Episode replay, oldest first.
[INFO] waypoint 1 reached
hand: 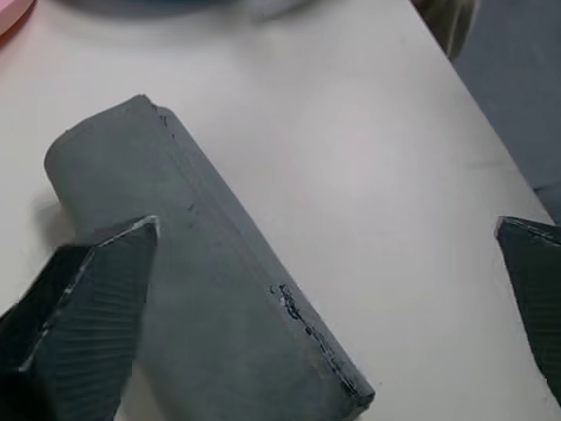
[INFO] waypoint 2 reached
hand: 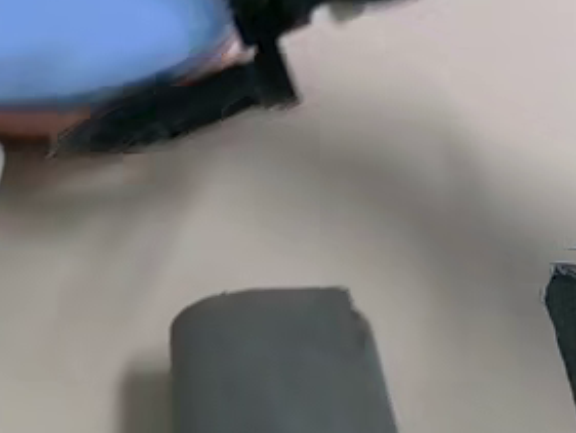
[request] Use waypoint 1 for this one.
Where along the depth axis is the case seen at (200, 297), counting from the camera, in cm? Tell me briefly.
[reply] Depth: 15.2 cm.
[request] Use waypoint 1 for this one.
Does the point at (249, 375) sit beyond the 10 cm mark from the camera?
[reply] Yes
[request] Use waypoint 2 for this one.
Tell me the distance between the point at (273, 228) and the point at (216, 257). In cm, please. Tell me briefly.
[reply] Around 2.7 cm.
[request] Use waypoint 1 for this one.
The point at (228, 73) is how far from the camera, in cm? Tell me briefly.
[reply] About 25.6 cm.
